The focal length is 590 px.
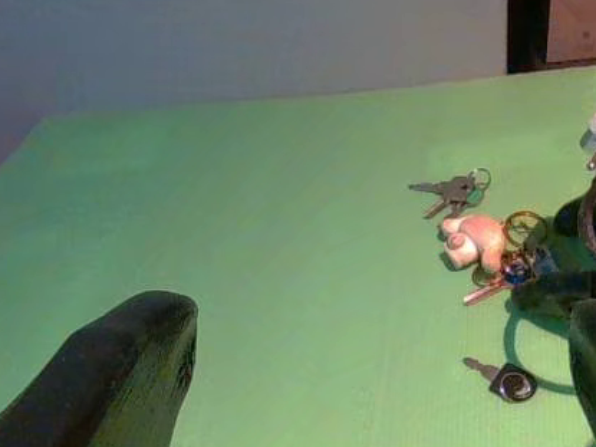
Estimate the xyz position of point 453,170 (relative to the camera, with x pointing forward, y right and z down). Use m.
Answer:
(0.442, 0.118, -0.040)

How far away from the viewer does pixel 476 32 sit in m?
0.50

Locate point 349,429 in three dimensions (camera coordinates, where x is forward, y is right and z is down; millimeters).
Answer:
(305, 28, 111)

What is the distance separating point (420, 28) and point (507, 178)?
0.17 meters

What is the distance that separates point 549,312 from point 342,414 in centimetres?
13.2

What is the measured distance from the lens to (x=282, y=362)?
1.143 feet

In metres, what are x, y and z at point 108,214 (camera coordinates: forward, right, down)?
(0.508, -0.161, -0.006)

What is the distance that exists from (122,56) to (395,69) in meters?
0.27

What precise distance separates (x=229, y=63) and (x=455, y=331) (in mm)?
359

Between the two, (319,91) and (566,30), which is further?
(566,30)

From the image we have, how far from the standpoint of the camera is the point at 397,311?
1.167 ft

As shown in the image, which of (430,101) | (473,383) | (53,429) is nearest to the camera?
(53,429)

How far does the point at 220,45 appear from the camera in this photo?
0.56 meters

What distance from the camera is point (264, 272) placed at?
410 mm

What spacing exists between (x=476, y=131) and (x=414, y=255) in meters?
0.14

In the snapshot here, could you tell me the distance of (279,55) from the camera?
0.56m

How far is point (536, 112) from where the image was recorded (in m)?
0.47

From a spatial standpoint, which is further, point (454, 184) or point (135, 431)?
point (454, 184)

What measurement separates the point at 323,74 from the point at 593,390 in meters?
0.50

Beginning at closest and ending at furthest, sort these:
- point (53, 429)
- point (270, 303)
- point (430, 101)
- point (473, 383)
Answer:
point (53, 429), point (473, 383), point (270, 303), point (430, 101)

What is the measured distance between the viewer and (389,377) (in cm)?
32.2

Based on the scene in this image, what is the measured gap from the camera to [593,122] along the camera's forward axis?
254 mm

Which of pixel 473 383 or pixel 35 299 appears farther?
pixel 35 299
